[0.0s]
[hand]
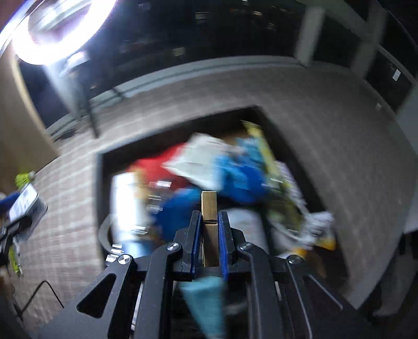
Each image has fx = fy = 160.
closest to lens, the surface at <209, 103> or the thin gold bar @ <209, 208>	thin gold bar @ <209, 208>
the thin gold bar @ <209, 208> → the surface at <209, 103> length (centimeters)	28.9
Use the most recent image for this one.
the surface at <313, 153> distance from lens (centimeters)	27.6
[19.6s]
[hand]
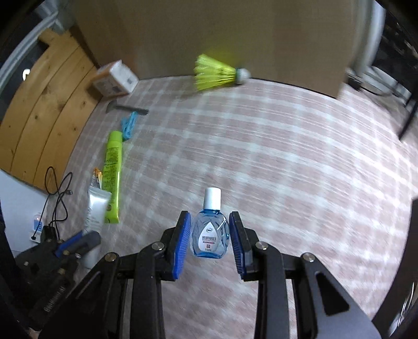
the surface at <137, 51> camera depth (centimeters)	22.6
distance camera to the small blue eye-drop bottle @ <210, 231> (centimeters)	11.7
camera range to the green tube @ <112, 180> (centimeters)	21.4
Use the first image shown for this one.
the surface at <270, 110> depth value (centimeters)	33.0
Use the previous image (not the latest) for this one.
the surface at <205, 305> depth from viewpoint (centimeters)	12.1
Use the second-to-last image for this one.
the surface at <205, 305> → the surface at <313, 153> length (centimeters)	31.5
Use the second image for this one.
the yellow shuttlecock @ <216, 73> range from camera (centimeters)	20.0
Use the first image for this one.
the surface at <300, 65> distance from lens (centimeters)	48.2
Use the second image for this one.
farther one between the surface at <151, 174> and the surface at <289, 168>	surface at <151, 174>
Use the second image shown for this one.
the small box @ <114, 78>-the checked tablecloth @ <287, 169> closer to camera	checked tablecloth
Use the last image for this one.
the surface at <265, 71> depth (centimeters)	19.6
